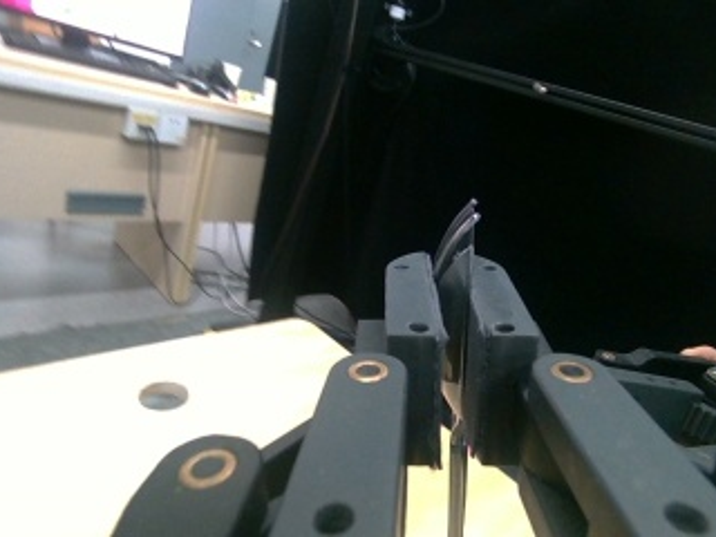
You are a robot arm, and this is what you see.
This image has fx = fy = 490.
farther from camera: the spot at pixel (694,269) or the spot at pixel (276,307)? spot at pixel (276,307)
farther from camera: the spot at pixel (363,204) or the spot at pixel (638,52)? spot at pixel (363,204)
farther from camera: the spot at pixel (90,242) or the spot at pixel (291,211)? spot at pixel (90,242)
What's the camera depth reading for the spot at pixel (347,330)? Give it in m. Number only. 1.72
